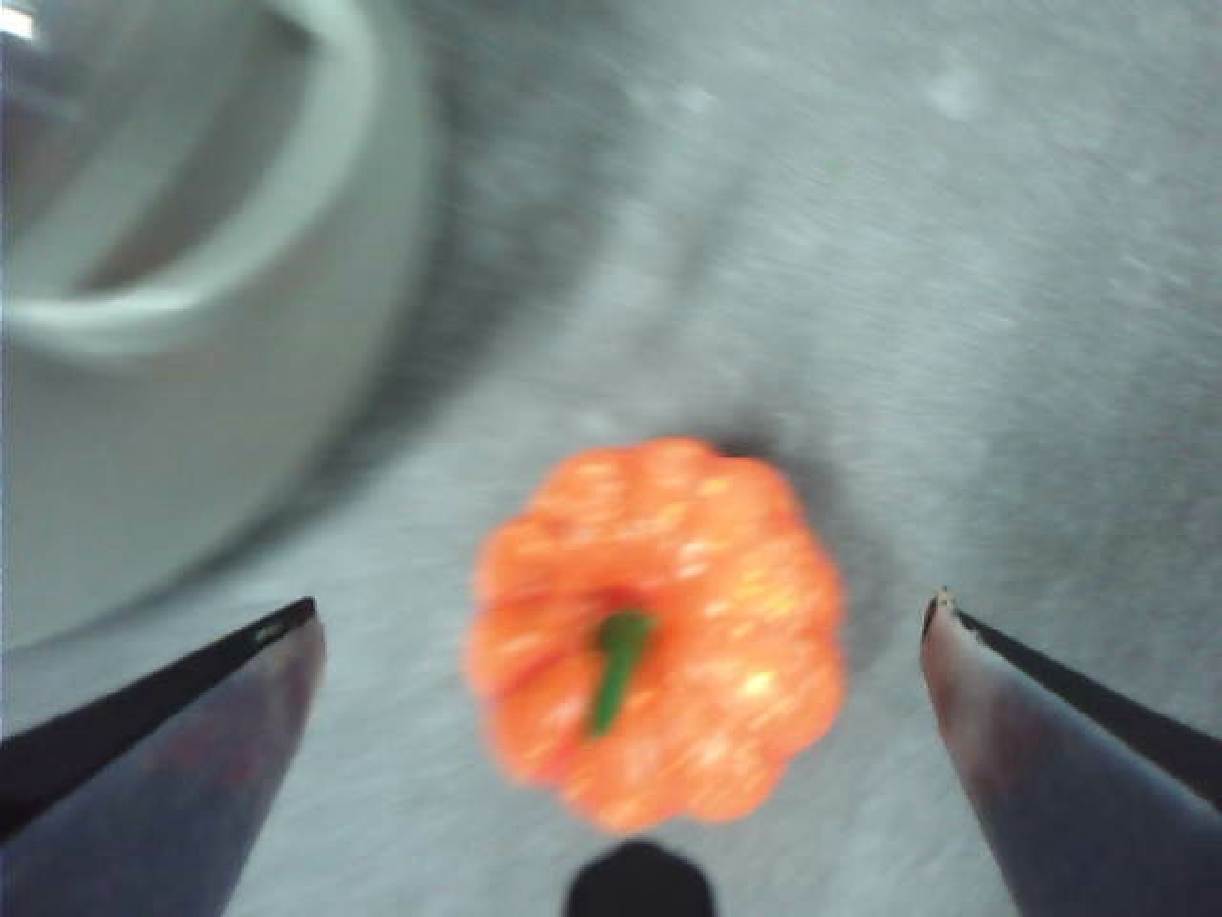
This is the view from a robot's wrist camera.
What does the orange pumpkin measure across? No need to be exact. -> Roughly 8 cm
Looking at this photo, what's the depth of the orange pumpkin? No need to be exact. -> Roughly 17 cm
